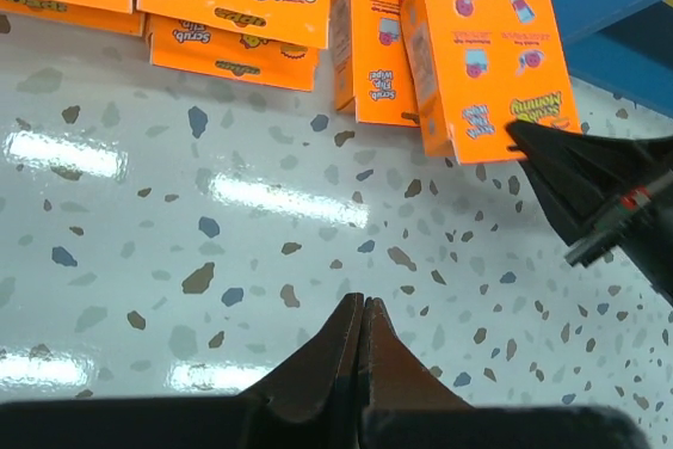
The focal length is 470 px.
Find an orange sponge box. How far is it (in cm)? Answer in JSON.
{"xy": [184, 44], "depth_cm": 28.0}
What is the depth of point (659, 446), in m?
0.529
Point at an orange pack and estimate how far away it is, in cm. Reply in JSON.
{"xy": [483, 47], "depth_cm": 31.7}
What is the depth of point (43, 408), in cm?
3.3
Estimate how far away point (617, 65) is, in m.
0.503
